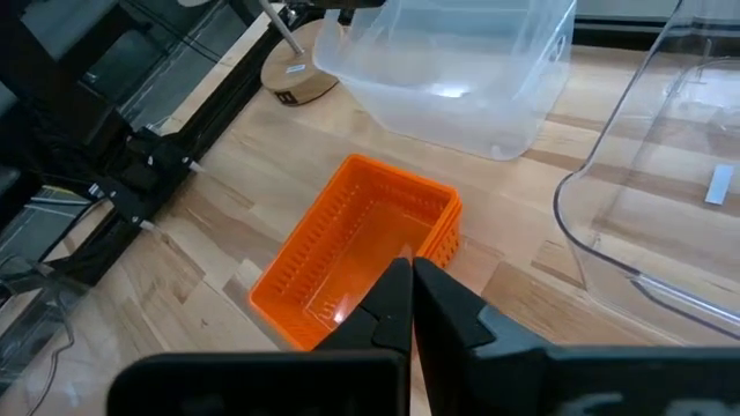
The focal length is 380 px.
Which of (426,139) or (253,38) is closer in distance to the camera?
(426,139)

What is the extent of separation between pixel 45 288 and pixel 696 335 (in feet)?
2.395

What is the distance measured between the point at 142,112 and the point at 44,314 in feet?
8.943

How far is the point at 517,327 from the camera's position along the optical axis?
0.066m

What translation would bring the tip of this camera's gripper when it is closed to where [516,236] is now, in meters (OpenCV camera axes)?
(0.104, 0.004, 0.201)

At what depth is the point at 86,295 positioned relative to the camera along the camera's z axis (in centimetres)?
53.5

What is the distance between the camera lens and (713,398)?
0.036 meters

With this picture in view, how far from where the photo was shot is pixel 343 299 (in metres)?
0.339

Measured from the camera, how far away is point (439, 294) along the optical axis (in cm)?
8.0

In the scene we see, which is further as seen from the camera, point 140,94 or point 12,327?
point 140,94

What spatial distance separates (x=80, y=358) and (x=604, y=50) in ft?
2.297

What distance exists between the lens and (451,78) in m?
0.420

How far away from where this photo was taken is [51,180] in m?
0.767

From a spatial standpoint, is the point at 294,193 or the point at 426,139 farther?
the point at 294,193

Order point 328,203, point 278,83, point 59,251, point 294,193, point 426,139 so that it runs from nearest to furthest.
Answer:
point 328,203 → point 426,139 → point 294,193 → point 278,83 → point 59,251

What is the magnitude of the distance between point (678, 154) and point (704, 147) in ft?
0.056

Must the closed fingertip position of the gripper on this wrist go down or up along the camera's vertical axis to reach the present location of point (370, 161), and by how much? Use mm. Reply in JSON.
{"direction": "up", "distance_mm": 59}

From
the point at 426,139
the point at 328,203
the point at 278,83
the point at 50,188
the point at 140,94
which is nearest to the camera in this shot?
the point at 328,203

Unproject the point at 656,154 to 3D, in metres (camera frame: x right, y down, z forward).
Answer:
(0.220, -0.043, 0.294)

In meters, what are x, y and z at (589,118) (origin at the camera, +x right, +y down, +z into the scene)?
(0.189, -0.081, 0.334)

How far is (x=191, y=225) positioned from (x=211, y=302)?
13.8 centimetres

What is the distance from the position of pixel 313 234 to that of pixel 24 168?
2.545ft

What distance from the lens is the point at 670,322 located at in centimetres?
23.9

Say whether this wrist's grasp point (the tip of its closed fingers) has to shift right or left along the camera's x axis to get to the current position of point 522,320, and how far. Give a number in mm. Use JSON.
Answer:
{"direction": "right", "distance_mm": 96}

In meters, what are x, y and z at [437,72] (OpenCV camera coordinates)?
(0.068, -0.156, 0.429)

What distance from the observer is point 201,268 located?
457 mm

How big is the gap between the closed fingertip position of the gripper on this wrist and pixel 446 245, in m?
0.191
